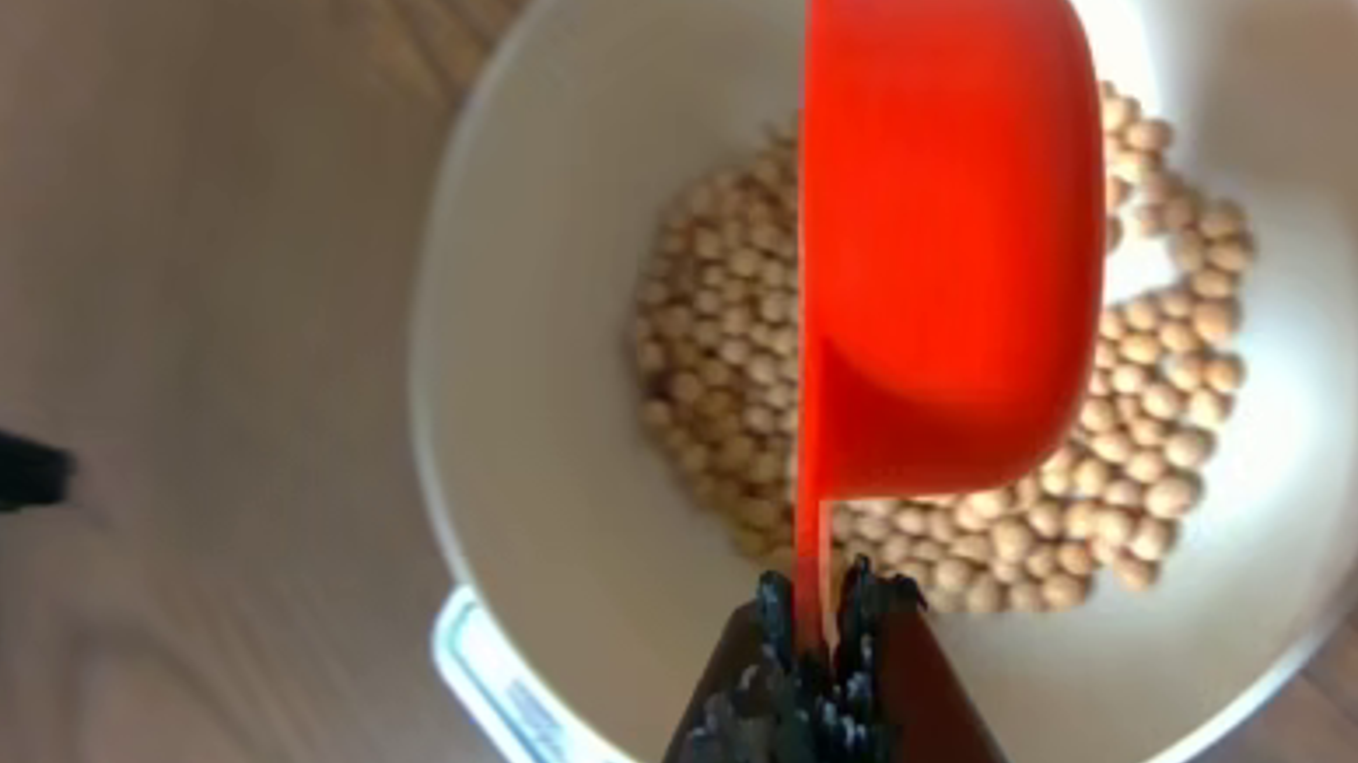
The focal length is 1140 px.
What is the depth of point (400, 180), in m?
0.36
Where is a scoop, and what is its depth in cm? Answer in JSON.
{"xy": [950, 145], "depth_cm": 9.6}
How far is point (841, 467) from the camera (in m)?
0.10
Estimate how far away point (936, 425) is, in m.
0.10
